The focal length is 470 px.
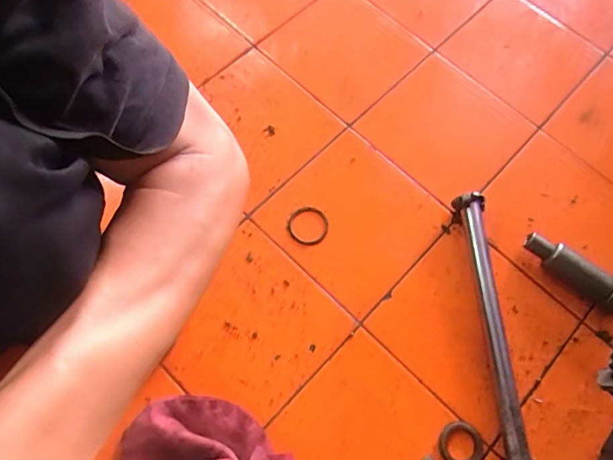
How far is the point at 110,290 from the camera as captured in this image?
23.2cm

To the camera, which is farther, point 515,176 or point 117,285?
point 515,176

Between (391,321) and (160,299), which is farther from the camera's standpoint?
(391,321)

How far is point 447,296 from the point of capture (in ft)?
1.933

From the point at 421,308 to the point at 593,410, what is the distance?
0.234m

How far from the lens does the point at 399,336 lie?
0.575m

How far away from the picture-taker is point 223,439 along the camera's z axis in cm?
51.9

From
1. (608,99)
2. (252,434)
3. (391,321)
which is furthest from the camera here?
(608,99)

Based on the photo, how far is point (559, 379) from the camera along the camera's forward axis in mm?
571

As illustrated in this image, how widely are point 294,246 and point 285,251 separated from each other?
14 millimetres

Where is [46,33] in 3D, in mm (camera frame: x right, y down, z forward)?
(-109, -83, 198)

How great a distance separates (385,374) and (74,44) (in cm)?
48.0

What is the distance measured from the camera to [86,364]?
206 millimetres

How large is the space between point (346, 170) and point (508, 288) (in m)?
0.261

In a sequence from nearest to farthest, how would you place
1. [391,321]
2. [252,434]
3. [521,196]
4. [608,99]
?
[252,434]
[391,321]
[521,196]
[608,99]

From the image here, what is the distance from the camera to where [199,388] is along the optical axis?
54.7cm

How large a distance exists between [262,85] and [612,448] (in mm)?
634

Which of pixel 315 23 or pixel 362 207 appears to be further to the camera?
pixel 315 23

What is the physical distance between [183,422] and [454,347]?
32.9cm

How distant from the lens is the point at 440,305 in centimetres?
58.8

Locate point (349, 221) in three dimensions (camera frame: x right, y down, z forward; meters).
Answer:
(0.057, -0.011, 0.624)

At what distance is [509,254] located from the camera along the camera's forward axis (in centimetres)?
61.8

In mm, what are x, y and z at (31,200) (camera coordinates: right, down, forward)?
(-105, -11, 179)
